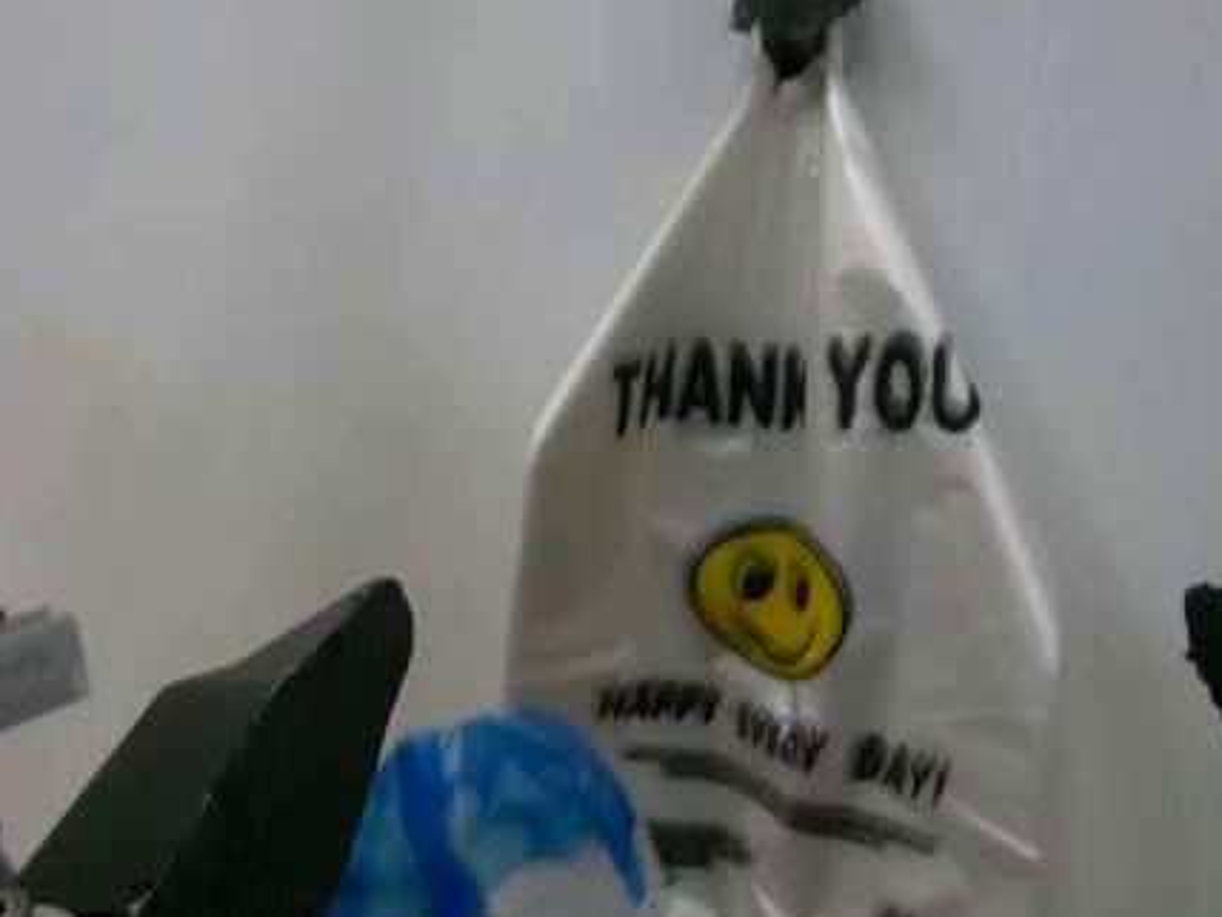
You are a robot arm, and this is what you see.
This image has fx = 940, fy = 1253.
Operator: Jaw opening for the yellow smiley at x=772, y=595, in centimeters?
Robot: 8.6 cm
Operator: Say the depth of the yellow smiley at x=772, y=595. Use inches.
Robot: 20.2 in
